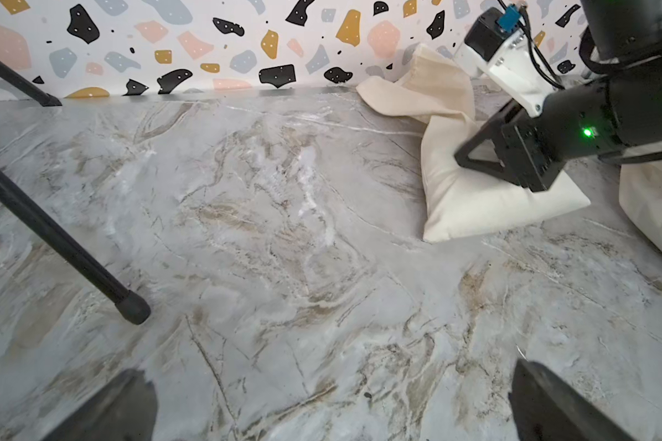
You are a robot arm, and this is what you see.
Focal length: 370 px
whats the distance to the cloth @ x=477, y=205 from the gripper fingers -> 14 inches.
